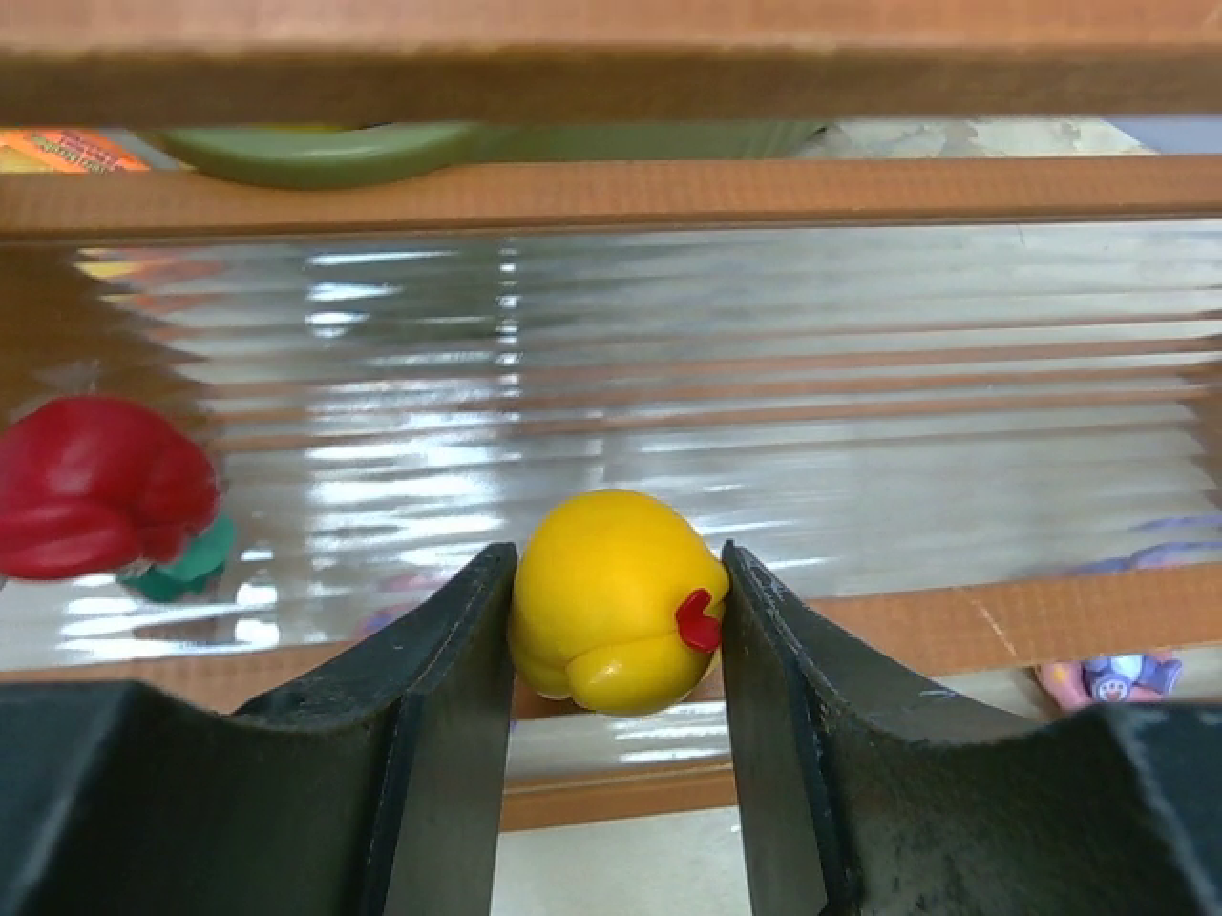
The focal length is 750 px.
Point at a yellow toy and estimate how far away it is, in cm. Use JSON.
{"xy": [608, 619], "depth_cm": 11.1}
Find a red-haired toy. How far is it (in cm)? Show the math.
Pixel: (96, 487)
Endpoints: (110, 399), (110, 571)
Size in pixels = 571 - 399 = 172 px
Actual size ~ 3.0 cm
Depth = focal length * actual size / size in pixels = 750 * 3.0 / 172 = 13.1 cm
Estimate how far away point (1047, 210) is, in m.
0.219
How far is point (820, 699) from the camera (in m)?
0.075
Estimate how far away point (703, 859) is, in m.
0.298
